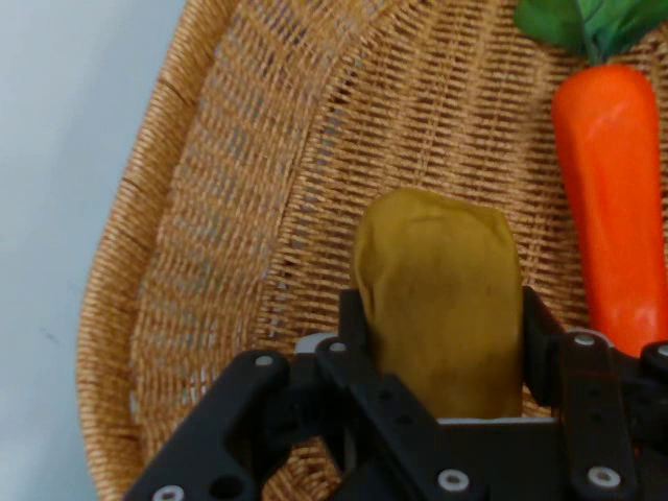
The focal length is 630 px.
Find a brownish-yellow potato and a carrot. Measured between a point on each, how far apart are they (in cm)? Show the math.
Brownish-yellow potato: pixel (438, 303), depth ≈ 17.1 cm
Carrot: pixel (611, 209), depth ≈ 23.6 cm
Difference in the image plane ≈ 8.0 cm
Depth difference = 23.6 - 17.1 = 6.5 cm
Total distance = √(difference in the image plane² + depth difference²) = √(8.0² + 6.5²) = 10.3 cm
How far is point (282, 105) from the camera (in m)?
0.31
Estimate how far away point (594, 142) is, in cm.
24.2
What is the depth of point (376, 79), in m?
0.32
